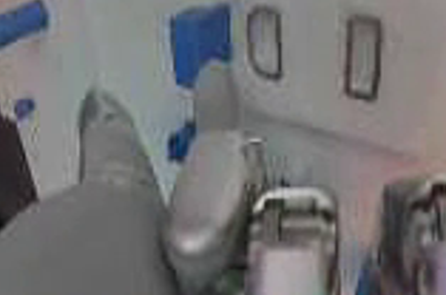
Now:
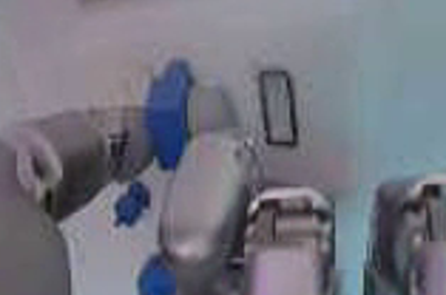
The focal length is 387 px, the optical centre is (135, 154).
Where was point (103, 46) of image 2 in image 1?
out of view
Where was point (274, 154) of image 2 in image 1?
[348, 109]
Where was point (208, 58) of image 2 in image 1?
out of view
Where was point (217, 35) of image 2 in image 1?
out of view
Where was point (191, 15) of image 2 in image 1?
out of view
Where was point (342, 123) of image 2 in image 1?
[422, 85]
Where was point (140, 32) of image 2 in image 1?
out of view
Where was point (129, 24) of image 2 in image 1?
out of view
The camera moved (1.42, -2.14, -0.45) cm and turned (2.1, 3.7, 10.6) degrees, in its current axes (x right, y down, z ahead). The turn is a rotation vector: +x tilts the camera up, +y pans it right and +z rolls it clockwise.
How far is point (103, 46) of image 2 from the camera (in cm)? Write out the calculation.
Match in image 1: out of view, so can't triangulate
Depth by eye ≈ 15.9 cm
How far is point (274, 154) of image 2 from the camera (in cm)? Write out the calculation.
Match in image 1: (348, 109)
Lens distortion: too large to triangulate
Depth by eye ≈ 13.1 cm
